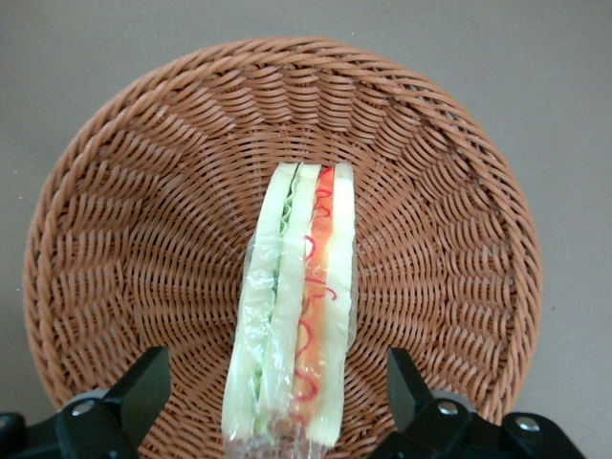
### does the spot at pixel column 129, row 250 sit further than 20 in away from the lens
no

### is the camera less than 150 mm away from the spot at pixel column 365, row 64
no

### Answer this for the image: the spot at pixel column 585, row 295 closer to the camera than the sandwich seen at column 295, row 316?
no

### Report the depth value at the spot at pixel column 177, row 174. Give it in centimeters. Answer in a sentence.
The range from the camera to the spot at pixel column 177, row 174 is 24.2 cm.

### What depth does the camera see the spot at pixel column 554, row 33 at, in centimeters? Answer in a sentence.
The depth of the spot at pixel column 554, row 33 is 24.9 cm.

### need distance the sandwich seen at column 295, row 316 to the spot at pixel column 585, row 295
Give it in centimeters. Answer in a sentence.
The estimated distance from the spot at pixel column 585, row 295 to the sandwich seen at column 295, row 316 is 23.9 cm.

